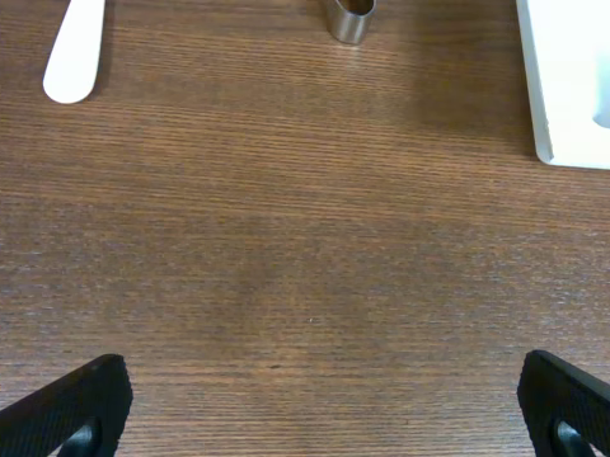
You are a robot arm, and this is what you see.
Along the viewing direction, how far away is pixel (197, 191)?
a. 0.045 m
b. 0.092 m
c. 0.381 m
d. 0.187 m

d. 0.187 m

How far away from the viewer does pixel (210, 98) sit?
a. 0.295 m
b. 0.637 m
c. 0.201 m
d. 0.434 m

c. 0.201 m

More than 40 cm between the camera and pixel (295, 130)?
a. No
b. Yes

a. No

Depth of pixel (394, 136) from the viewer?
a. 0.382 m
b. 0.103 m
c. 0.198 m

c. 0.198 m

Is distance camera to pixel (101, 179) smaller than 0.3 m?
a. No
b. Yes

b. Yes

